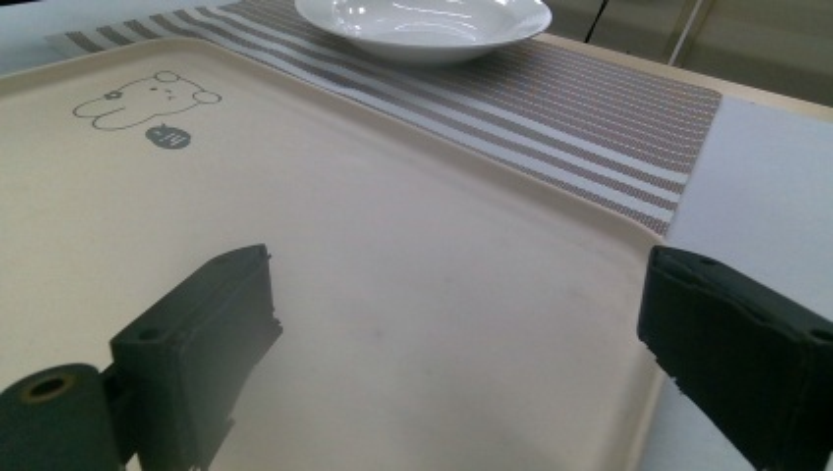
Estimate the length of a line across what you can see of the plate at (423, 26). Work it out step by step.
Physical size ≈ 15.1 cm
Edge pixels: (331, 32), (539, 32)
Size in the image = 539 - 331 = 208 px
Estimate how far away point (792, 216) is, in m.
0.219
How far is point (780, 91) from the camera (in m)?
1.110
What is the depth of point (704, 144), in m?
0.269
